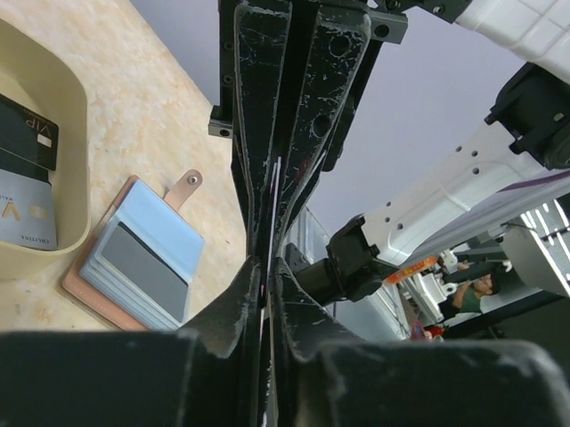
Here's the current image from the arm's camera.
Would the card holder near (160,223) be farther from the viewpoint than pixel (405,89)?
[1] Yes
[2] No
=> 2
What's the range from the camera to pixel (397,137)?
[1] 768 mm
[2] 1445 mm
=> 1
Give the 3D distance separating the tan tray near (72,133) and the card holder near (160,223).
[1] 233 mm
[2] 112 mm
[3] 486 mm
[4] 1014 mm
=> 2
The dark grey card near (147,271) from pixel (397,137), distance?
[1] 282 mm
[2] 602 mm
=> 2
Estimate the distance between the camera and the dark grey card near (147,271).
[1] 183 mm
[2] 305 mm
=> 2
